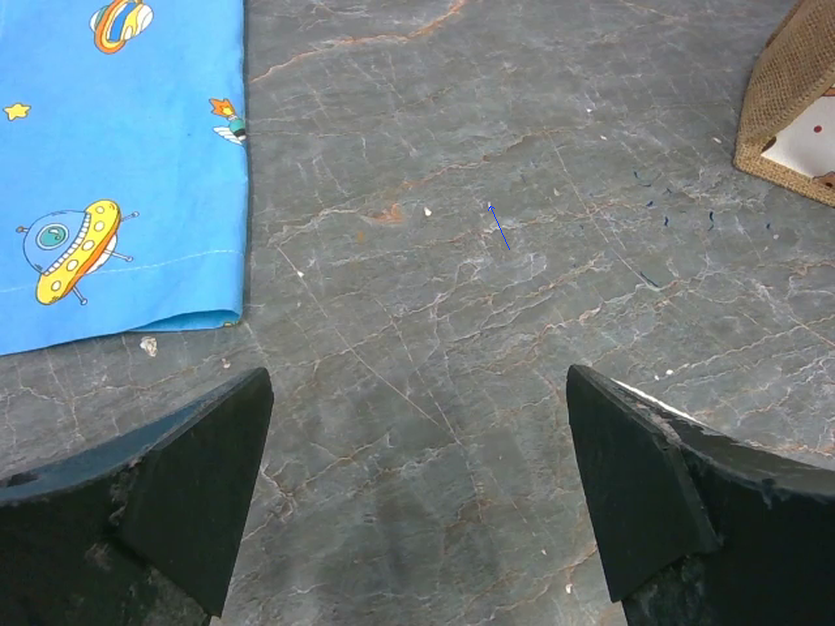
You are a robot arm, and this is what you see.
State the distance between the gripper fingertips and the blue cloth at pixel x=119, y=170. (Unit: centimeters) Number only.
20.2
